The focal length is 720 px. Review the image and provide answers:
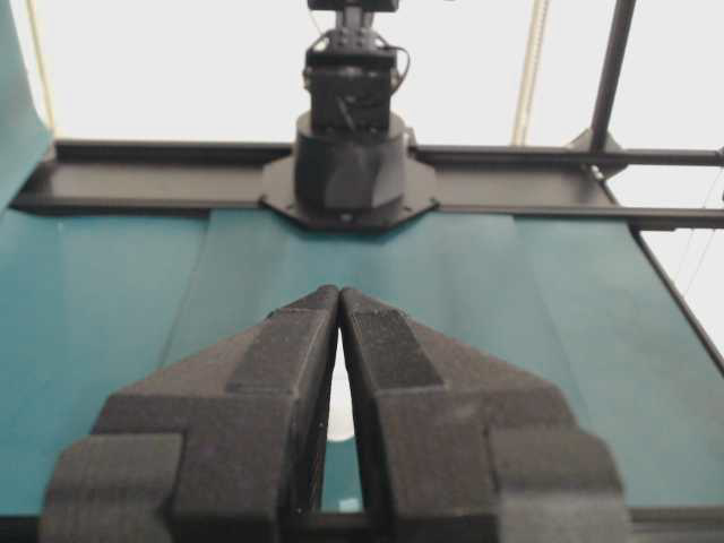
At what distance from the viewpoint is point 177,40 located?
41.77 inches

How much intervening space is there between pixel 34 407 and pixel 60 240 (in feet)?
0.80

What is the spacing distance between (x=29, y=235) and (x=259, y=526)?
2.310 feet

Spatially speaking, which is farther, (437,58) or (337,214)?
(437,58)

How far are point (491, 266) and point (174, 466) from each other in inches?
23.89

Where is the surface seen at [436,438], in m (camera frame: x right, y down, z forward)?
(0.011, 0.021, 0.089)

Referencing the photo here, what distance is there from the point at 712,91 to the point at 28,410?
3.553ft

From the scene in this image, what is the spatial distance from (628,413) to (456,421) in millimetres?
468

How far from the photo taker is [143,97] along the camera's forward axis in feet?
3.64

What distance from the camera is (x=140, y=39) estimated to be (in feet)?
3.46

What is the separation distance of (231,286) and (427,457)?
553 millimetres

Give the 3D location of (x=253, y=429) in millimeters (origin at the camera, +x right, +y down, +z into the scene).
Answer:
(-12, 20, 89)

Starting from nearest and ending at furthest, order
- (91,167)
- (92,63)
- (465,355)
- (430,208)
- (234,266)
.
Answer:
(465,355) → (234,266) → (430,208) → (91,167) → (92,63)

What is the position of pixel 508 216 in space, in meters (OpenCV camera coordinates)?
(0.168, -0.053, 0.756)

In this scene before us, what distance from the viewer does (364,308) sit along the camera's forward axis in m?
0.14

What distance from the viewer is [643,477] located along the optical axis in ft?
1.51

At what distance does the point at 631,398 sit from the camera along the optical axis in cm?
52.4

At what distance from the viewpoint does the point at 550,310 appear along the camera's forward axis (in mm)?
619

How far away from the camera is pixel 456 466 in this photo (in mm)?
86

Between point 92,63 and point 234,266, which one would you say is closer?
point 234,266

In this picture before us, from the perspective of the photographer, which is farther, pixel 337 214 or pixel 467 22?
pixel 467 22

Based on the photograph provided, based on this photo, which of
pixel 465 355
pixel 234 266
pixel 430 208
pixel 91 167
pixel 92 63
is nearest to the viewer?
pixel 465 355

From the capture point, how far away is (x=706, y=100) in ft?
3.75
